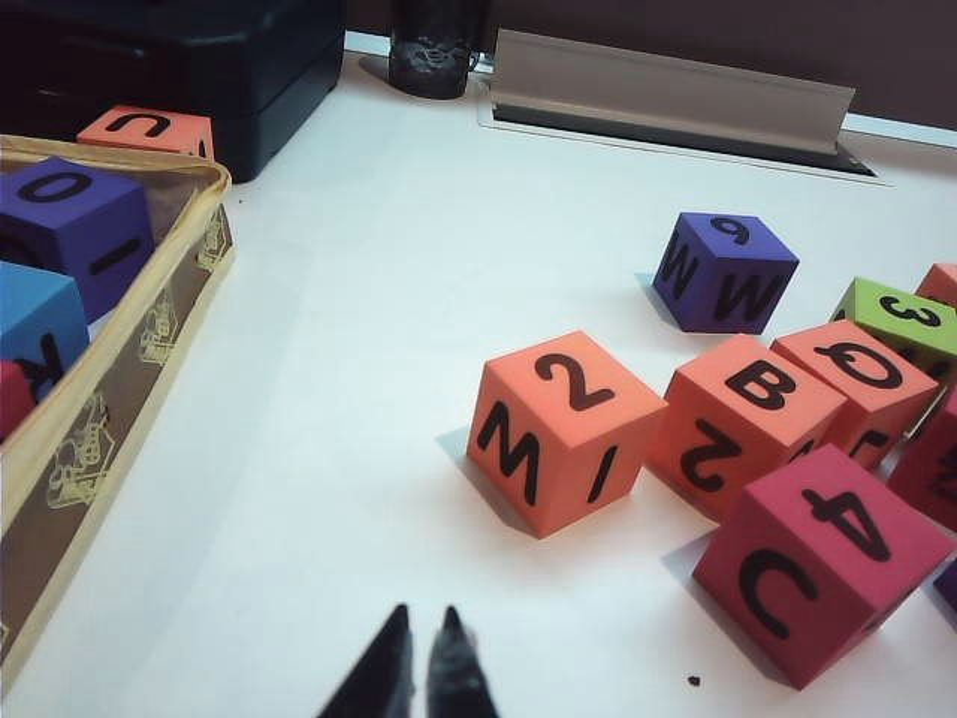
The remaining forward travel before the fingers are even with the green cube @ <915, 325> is 23.6 cm.
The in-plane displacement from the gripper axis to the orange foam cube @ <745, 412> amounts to 10.4 cm to the right and 6.2 cm down.
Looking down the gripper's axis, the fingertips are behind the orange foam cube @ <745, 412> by 15.2 cm.
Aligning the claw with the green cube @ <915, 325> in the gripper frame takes 21.3 cm to the right and 6.6 cm down.
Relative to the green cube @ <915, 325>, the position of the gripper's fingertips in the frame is lower.
